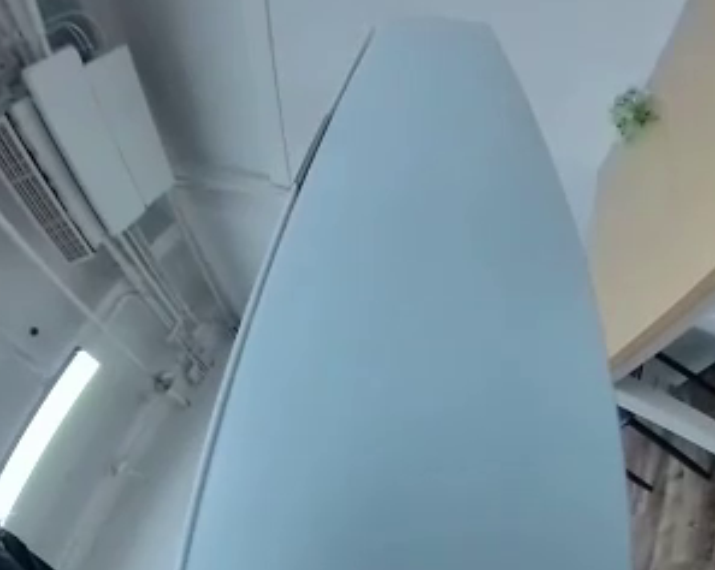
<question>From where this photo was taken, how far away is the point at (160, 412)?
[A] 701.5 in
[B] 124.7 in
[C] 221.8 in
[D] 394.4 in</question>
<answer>B</answer>
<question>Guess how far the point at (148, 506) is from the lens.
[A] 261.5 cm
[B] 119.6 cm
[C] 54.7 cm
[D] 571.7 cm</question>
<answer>A</answer>
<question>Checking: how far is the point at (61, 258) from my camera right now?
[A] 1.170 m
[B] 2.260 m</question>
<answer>B</answer>
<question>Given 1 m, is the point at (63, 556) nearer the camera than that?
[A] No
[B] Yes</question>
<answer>A</answer>
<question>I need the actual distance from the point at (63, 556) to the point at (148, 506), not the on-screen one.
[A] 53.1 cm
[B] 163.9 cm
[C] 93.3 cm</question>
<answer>C</answer>
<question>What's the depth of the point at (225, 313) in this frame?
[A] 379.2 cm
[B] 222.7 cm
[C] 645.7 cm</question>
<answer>A</answer>
